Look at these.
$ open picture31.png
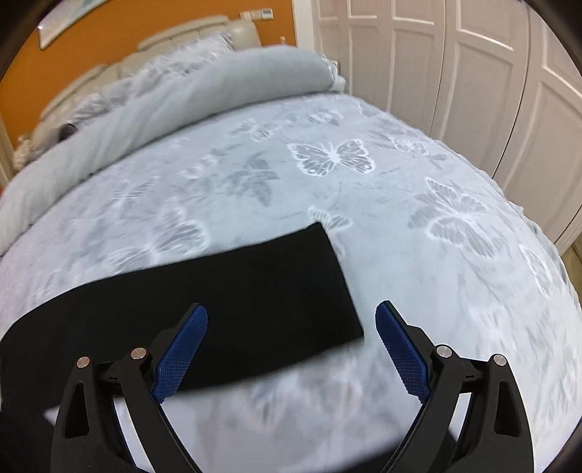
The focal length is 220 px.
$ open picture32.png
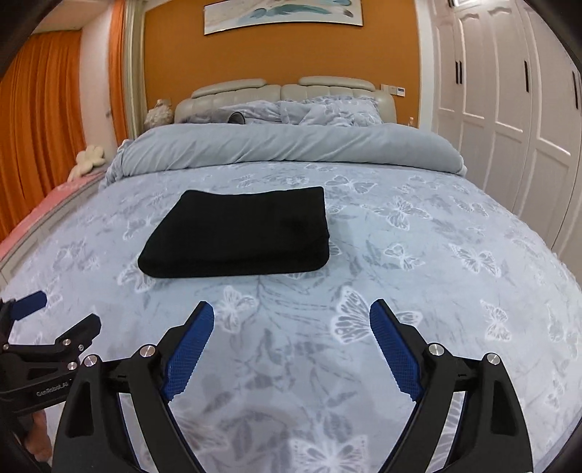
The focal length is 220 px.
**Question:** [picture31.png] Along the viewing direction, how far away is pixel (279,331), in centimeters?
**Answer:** 16.6

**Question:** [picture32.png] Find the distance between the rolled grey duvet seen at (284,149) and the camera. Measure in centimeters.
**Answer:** 82.6

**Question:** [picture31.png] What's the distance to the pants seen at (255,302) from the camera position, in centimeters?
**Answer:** 18.2

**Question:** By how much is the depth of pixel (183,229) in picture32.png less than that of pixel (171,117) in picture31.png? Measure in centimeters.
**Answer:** 10.9

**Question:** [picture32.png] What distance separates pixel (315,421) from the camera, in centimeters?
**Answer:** 15.8

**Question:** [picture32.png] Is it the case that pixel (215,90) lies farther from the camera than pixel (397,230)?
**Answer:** Yes

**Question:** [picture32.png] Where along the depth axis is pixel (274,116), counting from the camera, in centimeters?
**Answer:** 118.1

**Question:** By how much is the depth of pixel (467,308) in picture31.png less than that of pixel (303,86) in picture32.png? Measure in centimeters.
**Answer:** 131.3

